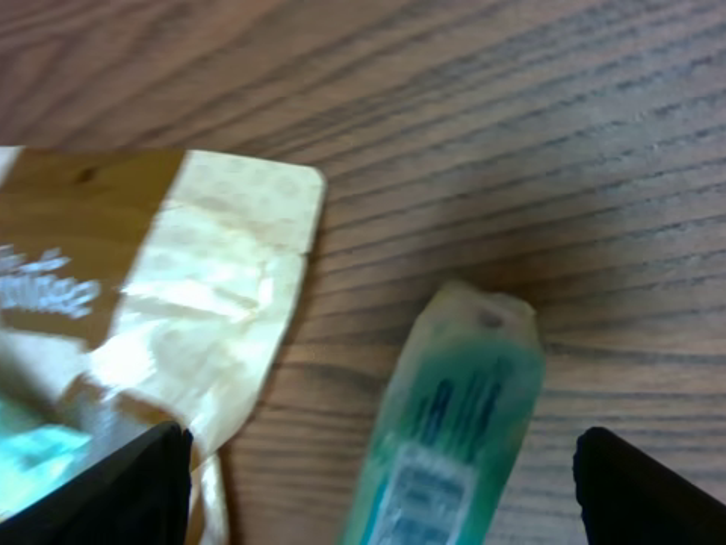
- How far left or right of the fingertips is the teal packet at x=466, y=380? I need it in m. Tell me briefly.
- For the teal packet at x=466, y=380: 0.013 m to the right.
- Quick one: depth of the teal packet at x=466, y=380? I need it in m. Tell me briefly.
- Roughly 0.088 m from the viewpoint.
